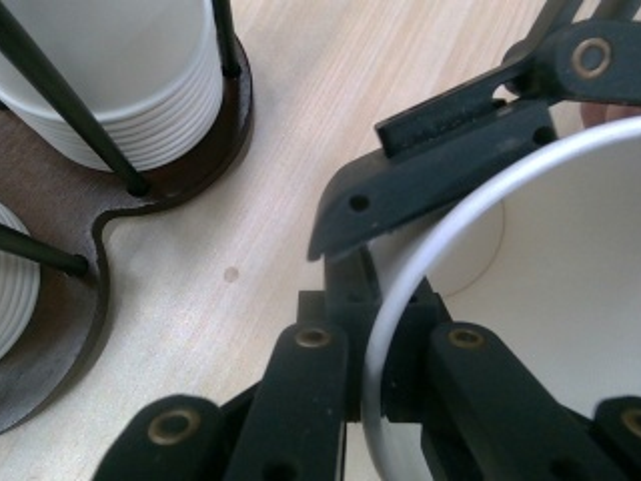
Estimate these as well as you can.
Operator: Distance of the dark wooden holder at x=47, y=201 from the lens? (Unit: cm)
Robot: The dark wooden holder at x=47, y=201 lies at roughly 16.6 cm from the camera.
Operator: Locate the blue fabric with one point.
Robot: I can't find the blue fabric in this picture.
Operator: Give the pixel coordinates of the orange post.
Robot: I can't answer that: there isn't an orange post in the photo.
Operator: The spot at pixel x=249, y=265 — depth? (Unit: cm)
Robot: The depth at the spot at pixel x=249, y=265 is 18.1 cm.
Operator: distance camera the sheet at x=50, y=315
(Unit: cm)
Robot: I can't spot any sheet.
